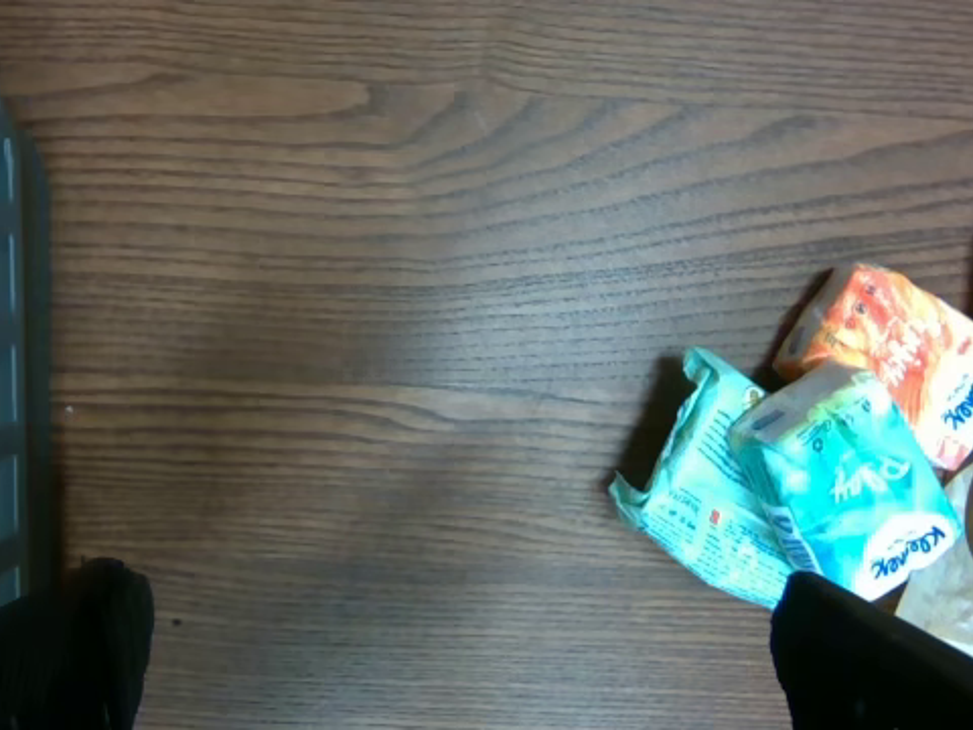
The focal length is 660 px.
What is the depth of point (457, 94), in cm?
26.8
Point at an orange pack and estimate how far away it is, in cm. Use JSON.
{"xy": [874, 325], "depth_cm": 25.1}
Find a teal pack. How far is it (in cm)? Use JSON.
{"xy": [826, 447], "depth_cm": 21.9}
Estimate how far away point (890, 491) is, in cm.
22.2
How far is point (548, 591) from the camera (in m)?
0.271
